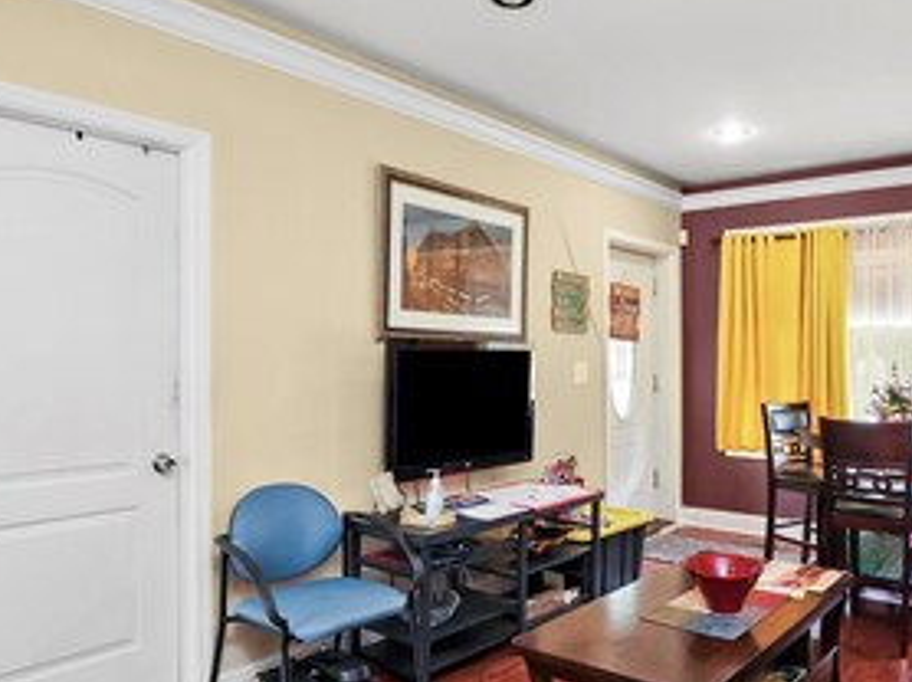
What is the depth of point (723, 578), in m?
2.328
